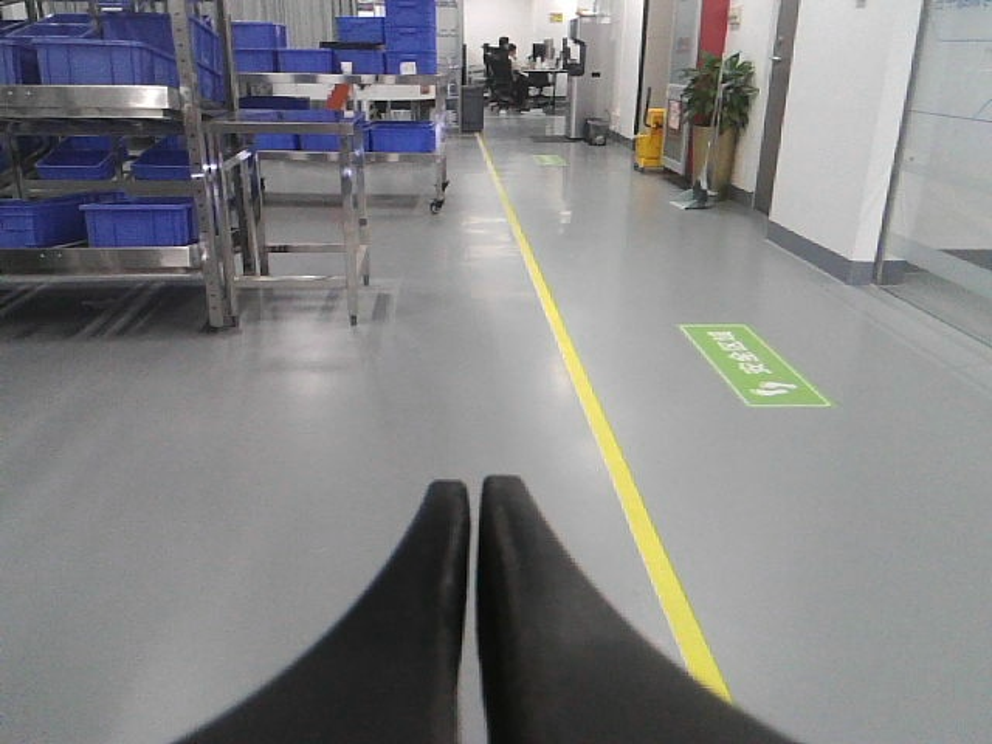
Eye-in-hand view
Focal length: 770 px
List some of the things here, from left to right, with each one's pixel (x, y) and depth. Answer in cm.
- metal shelving rack: [24, 109]; 246.3 cm
- blue plastic crate: [59, 220]; 275.8 cm
- blue plastic crate: [129, 222]; 265.6 cm
- black office chair: [388, 671]; 7.4 cm
- black office chair: [560, 664]; 7.3 cm

